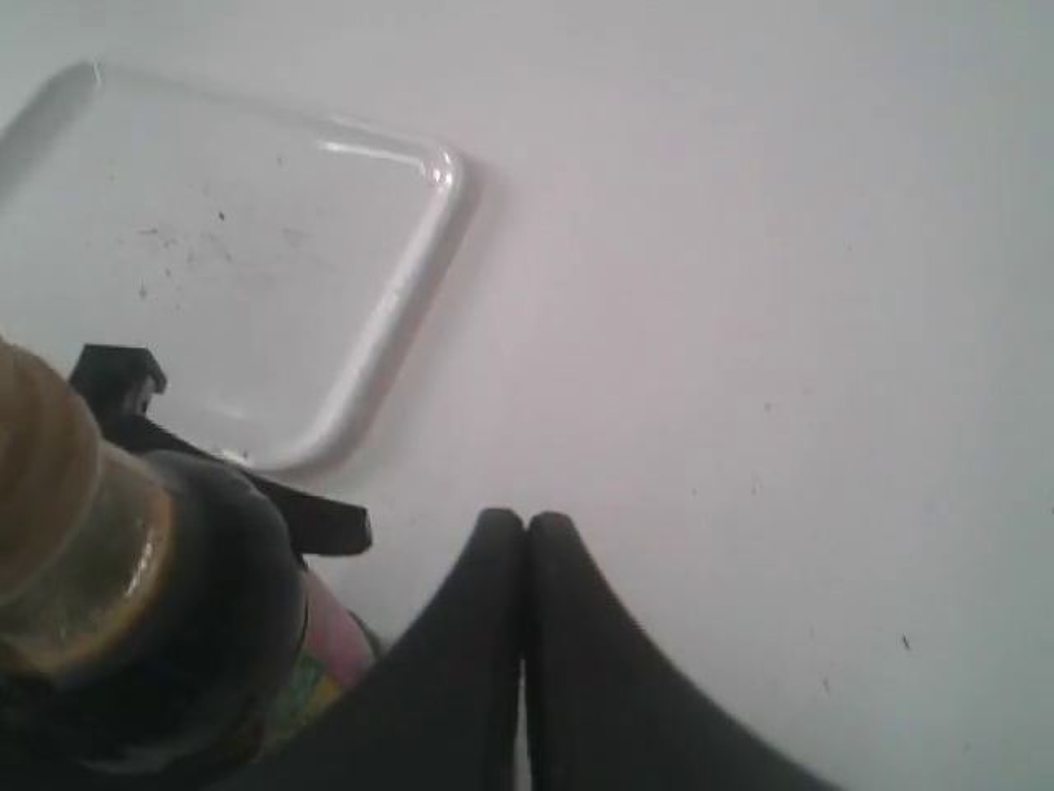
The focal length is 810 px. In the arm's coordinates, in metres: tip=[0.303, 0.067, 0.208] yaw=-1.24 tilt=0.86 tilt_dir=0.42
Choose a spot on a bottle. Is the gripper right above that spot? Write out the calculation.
Bottle: pixel (150, 643)
Where the gripper would land: (569, 710)
Offset right in the image ≈ -0.068 m
Offset up in the image ≈ -0.004 m
Image right, in the arm's axes = (cos(yaw), sin(yaw)) = (cos(-1.24), sin(-1.24)) = (0.325, -0.946)
Image up, in the arm's axes = (-sin(yaw), cos(yaw)) = (0.946, 0.325)
Move = offset right * image right + offset up * image up = -0.068 * (0.325, -0.946) + (-0.004) * (0.946, 0.325) = (-0.026, 0.063) m
New position = tip + move = (0.303, 0.067) + (-0.026, 0.063) = (0.277, 0.130) m
Length of the move = sqrt((-0.026)^2 + 0.063^2) = 0.068 m
Lined up (within 0.02 m)? 0.068 >= 0.02, so no
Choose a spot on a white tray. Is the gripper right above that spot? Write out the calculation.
White tray: pixel (397, 295)
Where the gripper would land: (569, 710)
Offset right in the image ≈ -0.077 m
Offset up in the image ≈ 0.181 m
Image right, in the arm's axes = (cos(yaw), sin(yaw)) = (cos(-1.24), sin(-1.24)) = (0.325, -0.946)
Image up, in the arm's axes = (-sin(yaw), cos(yaw)) = (0.946, 0.325)
Move = offset right * image right + offset up * image up = -0.077 * (0.325, -0.946) + 0.181 * (0.946, 0.325) = (0.146, 0.132) m
New position = tip + move = (0.303, 0.067) + (0.146, 0.132) = (0.449, 0.199) m
Length of the move = sqrt(0.146^2 + 0.132^2) = 0.197 m
Lined up (within 0.02 m)? 0.197 >= 0.02, so no
